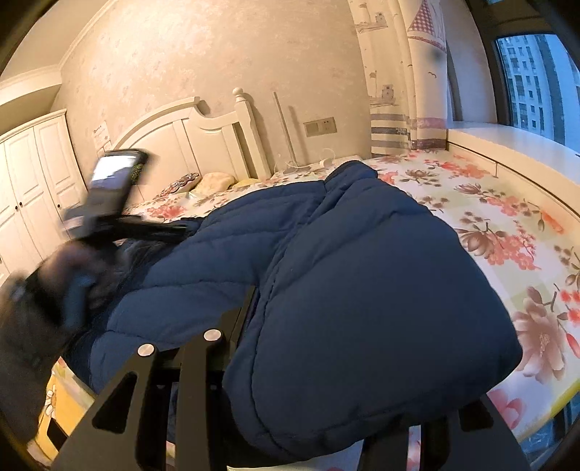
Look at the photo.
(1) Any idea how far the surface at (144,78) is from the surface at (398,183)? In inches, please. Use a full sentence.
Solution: The segment joining the surface at (144,78) and the surface at (398,183) has a length of 67.7 inches.
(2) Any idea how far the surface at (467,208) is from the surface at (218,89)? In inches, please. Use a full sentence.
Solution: The segment joining the surface at (467,208) and the surface at (218,89) has a length of 53.2 inches.
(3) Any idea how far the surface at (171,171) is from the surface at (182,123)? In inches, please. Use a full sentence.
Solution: The segment joining the surface at (171,171) and the surface at (182,123) has a length of 14.0 inches.
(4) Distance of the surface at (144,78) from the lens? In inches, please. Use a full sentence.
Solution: Looking through the camera, the surface at (144,78) is about 39.4 inches away.
